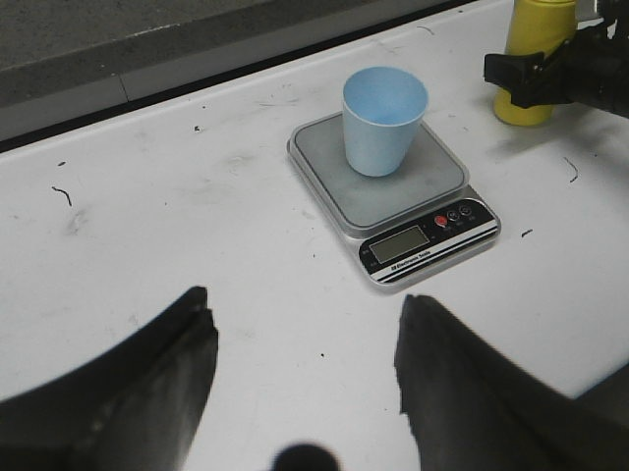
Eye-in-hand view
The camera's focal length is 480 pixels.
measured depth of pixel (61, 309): 423 mm.
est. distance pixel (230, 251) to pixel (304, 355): 123 mm.
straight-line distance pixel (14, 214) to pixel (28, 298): 101 mm.
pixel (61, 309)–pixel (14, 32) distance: 290 mm.
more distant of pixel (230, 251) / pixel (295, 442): Pixel (230, 251).
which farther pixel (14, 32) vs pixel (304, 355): Pixel (14, 32).
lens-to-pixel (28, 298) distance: 429 mm.
